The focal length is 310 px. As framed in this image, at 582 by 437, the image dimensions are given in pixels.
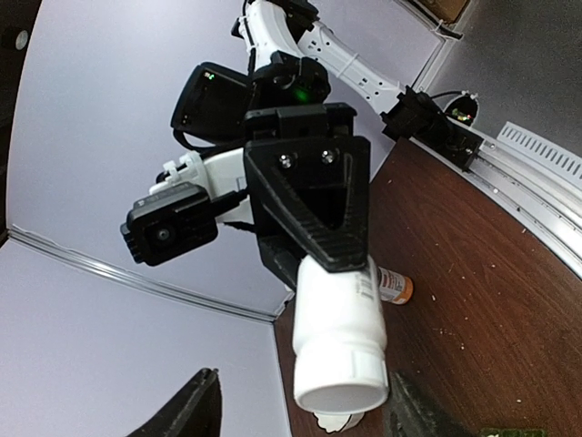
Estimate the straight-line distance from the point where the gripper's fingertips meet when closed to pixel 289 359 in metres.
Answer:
0.784

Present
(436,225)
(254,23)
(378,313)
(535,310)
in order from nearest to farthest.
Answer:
(378,313) < (535,310) < (254,23) < (436,225)

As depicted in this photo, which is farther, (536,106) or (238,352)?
(238,352)

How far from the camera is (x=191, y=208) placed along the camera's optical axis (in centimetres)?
15.8

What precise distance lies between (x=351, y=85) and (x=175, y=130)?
1.145 ft

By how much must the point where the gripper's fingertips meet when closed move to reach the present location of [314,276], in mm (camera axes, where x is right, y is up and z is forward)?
(4, 35, 17)

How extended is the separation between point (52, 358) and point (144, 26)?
797 mm

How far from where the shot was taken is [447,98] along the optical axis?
57.0cm

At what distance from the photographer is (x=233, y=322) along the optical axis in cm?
95.2

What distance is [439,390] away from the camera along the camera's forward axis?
1.262 feet

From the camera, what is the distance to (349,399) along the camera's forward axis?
81 mm

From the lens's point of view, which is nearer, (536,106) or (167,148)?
(536,106)

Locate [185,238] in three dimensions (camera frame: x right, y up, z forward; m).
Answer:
(-0.065, -0.006, 0.165)

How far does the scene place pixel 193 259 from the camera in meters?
0.873

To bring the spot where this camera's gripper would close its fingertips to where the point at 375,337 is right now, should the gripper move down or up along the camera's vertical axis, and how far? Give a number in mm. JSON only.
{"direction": "up", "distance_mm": 19}

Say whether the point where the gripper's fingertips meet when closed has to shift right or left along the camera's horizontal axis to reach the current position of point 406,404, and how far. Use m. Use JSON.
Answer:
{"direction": "right", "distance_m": 0.028}

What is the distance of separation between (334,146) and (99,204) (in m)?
0.805

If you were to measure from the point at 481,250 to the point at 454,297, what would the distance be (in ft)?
0.275

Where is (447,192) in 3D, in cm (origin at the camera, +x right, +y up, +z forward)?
(26.9, 6.3, 50.9)

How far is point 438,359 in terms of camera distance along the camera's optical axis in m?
0.410

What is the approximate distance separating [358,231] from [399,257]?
0.492 meters

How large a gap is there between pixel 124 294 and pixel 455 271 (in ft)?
2.862

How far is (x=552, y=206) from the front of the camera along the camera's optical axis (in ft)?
1.039

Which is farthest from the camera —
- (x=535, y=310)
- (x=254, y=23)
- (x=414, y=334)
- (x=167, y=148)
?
(x=167, y=148)

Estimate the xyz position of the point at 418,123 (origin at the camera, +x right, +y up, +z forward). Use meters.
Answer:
(0.206, 0.179, 0.481)

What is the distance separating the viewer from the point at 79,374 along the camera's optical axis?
1.777ft

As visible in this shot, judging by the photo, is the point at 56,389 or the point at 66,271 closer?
the point at 56,389
